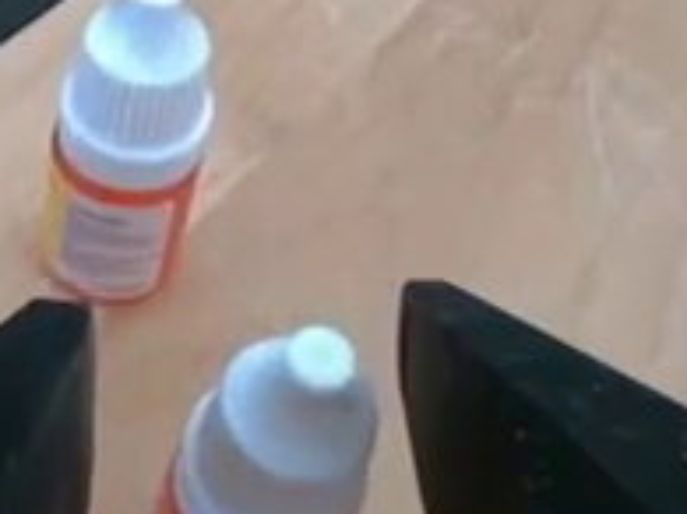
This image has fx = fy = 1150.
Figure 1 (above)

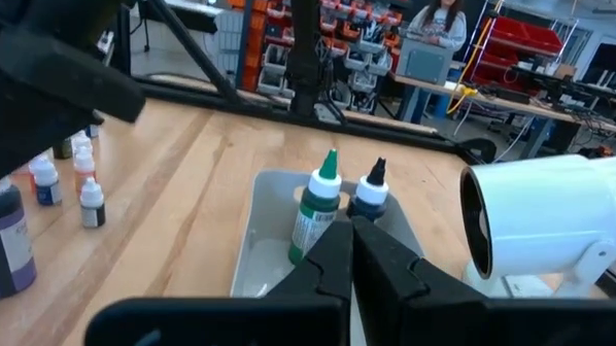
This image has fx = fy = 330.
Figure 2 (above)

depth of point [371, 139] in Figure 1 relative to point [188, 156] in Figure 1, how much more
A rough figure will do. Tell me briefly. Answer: Around 48mm, I think.
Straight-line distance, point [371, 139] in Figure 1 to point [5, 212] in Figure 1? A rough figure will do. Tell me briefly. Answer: Looks like 58mm.
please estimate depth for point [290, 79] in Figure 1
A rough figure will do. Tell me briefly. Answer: It's roughly 183mm from the lens.
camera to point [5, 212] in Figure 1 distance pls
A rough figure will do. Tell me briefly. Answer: Estimated at 154mm.
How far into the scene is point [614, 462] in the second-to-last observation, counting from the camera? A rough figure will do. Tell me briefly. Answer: 75mm.
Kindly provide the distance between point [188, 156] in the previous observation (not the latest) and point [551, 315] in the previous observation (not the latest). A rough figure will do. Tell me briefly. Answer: Roughly 62mm in a straight line.
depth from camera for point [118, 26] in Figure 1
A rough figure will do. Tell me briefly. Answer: Maybe 120mm.
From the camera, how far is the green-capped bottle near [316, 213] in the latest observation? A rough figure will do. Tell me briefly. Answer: Somewhere near 290mm.
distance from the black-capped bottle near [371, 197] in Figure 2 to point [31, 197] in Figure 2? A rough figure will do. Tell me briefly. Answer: About 335mm.
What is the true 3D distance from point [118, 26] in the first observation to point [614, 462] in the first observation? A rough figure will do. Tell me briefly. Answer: Best guess: 71mm.
